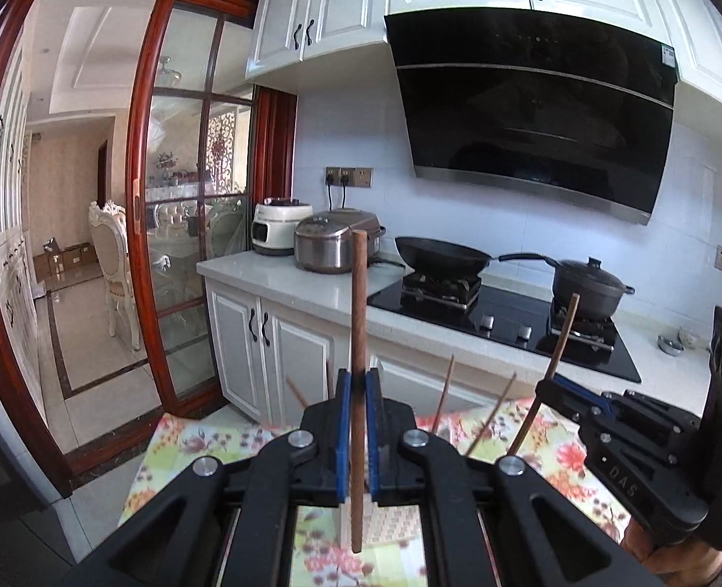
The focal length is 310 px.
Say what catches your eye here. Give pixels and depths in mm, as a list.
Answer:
- whole range hood (534,108): 699 mm
- desk (220,445): 446 mm

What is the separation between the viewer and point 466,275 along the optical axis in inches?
34.04

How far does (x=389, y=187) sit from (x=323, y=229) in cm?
41.3

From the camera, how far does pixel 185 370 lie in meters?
1.38

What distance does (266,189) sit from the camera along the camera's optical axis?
154.0cm

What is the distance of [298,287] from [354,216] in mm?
356

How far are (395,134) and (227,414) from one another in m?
1.59

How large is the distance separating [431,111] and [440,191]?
35.9 cm

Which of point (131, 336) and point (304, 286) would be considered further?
point (131, 336)

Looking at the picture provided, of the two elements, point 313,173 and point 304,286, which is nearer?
point 304,286

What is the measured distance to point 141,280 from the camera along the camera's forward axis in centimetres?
105.9

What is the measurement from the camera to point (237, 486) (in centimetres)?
6.4

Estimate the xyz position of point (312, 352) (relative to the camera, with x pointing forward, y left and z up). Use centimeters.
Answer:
(95.4, 15.3, -18.6)

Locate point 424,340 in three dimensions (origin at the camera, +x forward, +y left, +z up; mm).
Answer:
(700, -147, -109)

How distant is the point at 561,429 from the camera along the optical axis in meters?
0.51

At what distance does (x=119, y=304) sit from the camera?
2048mm

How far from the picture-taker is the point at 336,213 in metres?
1.14

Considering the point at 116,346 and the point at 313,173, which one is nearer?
the point at 313,173
